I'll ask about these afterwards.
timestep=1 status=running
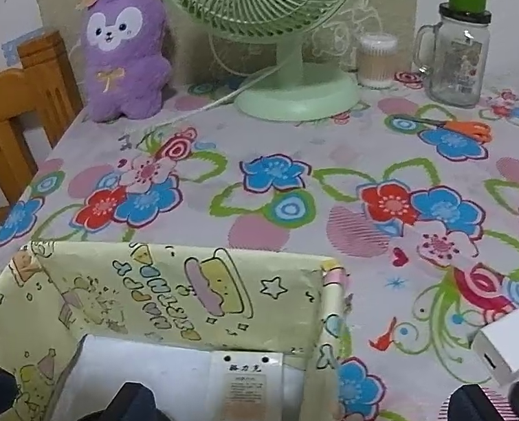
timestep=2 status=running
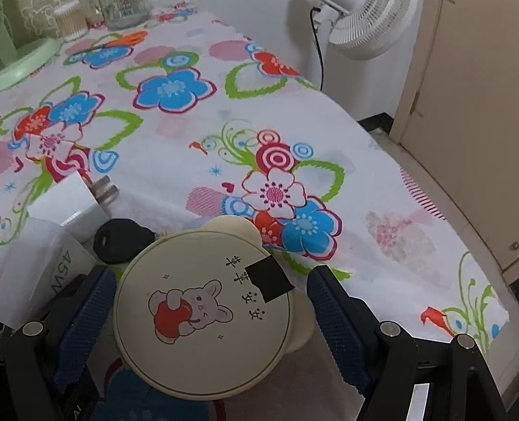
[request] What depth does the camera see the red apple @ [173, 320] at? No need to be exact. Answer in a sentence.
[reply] Measured from the camera, the red apple @ [173, 320] is 10 centimeters away.
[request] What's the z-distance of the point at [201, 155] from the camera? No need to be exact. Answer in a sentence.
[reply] The point at [201, 155] has a depth from the camera of 20 centimeters.
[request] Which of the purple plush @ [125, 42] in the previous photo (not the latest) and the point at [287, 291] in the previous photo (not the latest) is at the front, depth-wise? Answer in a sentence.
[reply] Between the purple plush @ [125, 42] in the previous photo (not the latest) and the point at [287, 291] in the previous photo (not the latest), the one that comes first in depth is the point at [287, 291] in the previous photo (not the latest).
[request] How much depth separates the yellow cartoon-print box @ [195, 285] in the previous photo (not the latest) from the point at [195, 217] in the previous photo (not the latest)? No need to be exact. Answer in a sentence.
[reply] From the viewpoint, the point at [195, 217] in the previous photo (not the latest) is farther than the yellow cartoon-print box @ [195, 285] in the previous photo (not the latest) by approximately 17 centimeters.
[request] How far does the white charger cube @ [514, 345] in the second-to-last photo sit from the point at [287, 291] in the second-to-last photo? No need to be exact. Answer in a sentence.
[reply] As the crow flies, the point at [287, 291] in the second-to-last photo to the white charger cube @ [514, 345] in the second-to-last photo is 15 centimeters.
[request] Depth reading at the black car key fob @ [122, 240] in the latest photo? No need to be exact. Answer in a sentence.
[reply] Seen from the camera, the black car key fob @ [122, 240] in the latest photo lies at a depth of 16 centimeters.
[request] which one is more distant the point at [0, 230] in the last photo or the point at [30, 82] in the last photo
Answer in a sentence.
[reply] Given the point at [0, 230] in the last photo and the point at [30, 82] in the last photo, the farther one from the lens is the point at [30, 82] in the last photo.
